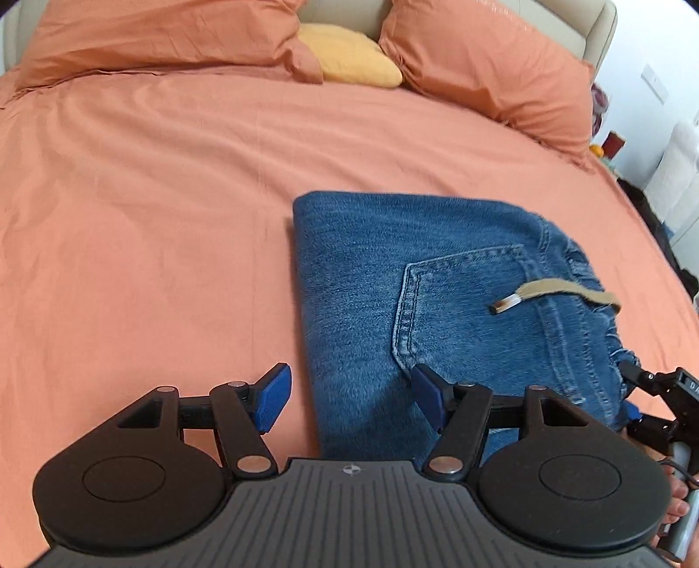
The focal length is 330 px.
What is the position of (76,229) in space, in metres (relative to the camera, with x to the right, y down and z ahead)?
(-0.228, -0.052, 0.193)

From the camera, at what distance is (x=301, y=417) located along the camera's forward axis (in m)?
0.17

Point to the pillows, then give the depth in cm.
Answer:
[481,66], 52.1 cm

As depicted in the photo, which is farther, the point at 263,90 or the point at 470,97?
the point at 470,97

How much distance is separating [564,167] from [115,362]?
85.3 cm

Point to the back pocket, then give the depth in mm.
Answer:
[463, 306], 185 mm

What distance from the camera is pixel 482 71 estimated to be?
52.7 centimetres

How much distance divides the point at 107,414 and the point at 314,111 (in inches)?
16.02

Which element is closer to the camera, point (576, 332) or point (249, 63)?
point (576, 332)

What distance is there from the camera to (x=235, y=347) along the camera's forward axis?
0.609 ft

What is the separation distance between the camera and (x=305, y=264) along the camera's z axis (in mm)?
204

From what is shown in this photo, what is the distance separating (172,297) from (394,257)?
146 millimetres

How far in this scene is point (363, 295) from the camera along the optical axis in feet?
0.59

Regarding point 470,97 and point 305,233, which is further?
point 470,97

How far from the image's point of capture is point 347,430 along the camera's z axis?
0.14m

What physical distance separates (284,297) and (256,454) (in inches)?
6.21

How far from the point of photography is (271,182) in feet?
0.91

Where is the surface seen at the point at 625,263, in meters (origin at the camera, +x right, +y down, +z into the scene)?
(0.491, -0.051, 0.428)

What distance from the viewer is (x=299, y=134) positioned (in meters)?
0.34

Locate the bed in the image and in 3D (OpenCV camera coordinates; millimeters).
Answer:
(153, 197), at (-171, -82, 234)

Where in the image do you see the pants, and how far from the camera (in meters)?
(415,284), 0.183 meters

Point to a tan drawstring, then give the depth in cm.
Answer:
(555, 285), 21.6 cm
